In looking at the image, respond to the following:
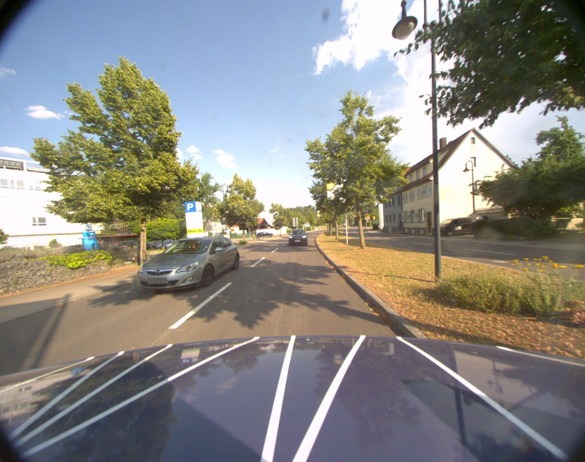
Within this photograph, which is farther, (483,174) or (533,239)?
(483,174)

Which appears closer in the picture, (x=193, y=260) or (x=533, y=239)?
(x=193, y=260)

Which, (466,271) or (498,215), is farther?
(498,215)

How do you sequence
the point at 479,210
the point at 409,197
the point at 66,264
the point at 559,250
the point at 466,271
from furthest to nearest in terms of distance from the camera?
the point at 409,197
the point at 479,210
the point at 559,250
the point at 66,264
the point at 466,271

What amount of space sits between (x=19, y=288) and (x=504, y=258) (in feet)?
57.7

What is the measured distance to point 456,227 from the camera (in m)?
21.9

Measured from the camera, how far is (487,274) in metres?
6.11

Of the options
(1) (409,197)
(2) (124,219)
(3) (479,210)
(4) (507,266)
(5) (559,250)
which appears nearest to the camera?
(4) (507,266)

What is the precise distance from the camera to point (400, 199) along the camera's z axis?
34.8m

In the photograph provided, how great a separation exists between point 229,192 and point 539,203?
85.3ft

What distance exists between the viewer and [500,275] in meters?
5.78

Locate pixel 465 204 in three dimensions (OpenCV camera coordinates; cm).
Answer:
(1988, -330, 2371)

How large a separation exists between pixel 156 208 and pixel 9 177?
54792 mm

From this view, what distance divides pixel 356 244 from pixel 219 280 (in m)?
13.6

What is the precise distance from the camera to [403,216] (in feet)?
109

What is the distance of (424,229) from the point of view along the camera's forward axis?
87.4 feet

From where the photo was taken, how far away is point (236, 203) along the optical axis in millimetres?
21290

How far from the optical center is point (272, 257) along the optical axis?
13038mm

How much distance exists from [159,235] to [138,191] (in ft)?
44.6

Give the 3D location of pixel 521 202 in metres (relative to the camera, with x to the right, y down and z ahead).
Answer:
(17.41, -2.36, 15.68)

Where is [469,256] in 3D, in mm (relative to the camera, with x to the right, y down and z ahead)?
(8534, 1148, 9993)

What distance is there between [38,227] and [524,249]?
231ft

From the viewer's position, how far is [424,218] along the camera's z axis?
2664 centimetres
